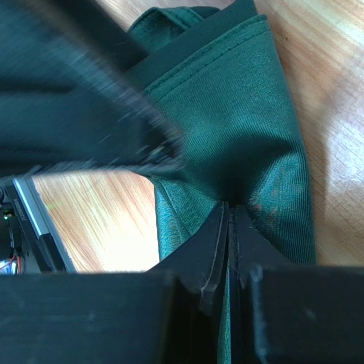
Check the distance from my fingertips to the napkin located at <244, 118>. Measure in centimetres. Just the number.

4

